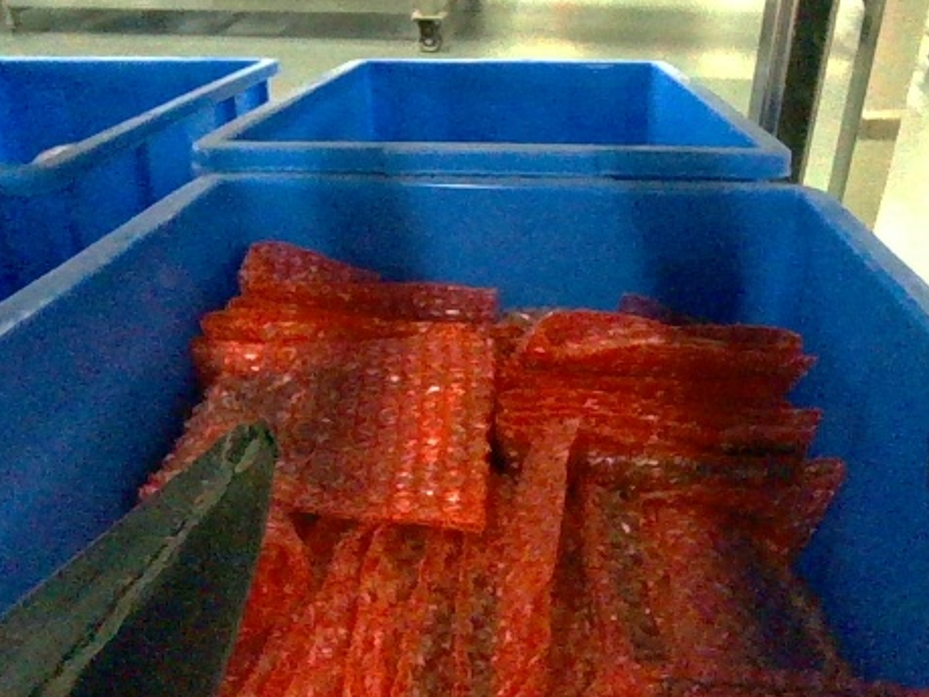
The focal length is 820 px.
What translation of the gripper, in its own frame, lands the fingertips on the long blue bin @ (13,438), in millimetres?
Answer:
Left 185 mm, down 116 mm and forward 129 mm
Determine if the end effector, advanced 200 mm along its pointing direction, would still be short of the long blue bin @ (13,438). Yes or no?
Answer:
No
